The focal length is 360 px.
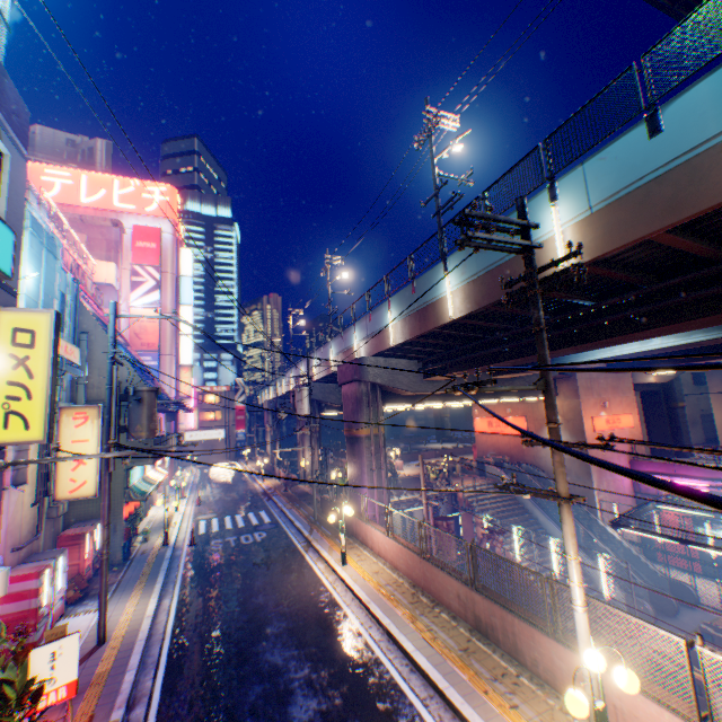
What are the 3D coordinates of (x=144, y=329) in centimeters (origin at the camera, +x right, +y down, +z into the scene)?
(-2184, -314, 3650)

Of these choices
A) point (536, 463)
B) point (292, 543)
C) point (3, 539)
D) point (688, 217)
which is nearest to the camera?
point (688, 217)

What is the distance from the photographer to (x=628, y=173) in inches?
323

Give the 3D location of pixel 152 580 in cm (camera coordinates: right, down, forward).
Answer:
(-818, 863, 1420)

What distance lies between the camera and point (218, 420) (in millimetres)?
61844

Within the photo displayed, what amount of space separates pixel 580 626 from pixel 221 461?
6085cm

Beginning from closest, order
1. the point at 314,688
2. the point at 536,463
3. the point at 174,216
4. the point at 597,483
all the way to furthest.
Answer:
1. the point at 314,688
2. the point at 597,483
3. the point at 536,463
4. the point at 174,216

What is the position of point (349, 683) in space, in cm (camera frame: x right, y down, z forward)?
(-27, 741, 830)

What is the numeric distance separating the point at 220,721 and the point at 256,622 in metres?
3.69

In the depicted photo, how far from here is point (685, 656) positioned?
530cm

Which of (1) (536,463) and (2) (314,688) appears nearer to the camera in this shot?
(2) (314,688)

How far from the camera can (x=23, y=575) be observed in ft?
33.4

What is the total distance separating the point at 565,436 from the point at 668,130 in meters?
24.9

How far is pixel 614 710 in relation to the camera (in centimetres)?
630

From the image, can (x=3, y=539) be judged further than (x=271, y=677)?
Yes

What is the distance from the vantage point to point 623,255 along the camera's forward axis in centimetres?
954

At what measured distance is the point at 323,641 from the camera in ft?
32.6

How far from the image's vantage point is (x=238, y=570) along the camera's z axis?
596 inches

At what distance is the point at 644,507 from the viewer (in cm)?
1653

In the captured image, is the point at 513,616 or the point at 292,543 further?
the point at 292,543

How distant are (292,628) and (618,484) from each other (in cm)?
2691

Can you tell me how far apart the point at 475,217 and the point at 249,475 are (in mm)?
42024

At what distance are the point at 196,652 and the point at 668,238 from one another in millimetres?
15680
